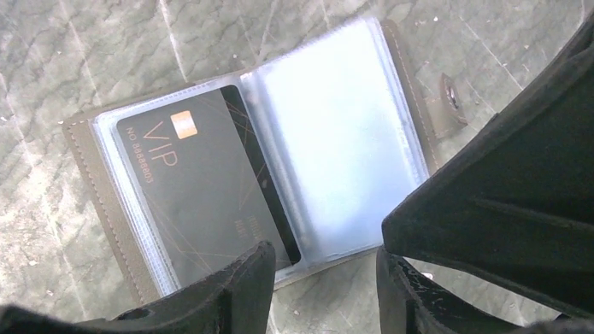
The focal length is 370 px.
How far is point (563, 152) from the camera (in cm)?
7.9
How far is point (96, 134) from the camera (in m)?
0.158
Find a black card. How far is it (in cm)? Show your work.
Position in the image: (188, 140)
Endpoints: (151, 212), (267, 169)
Apparent size = sqrt((267 - 151)^2 + (212 - 169)^2) = 124 px
True size: about 5.3 cm
Distance from the camera = focal length * true size / apparent size = 370 * 5.3 / 124 = 15.8 cm
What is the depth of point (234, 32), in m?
0.178
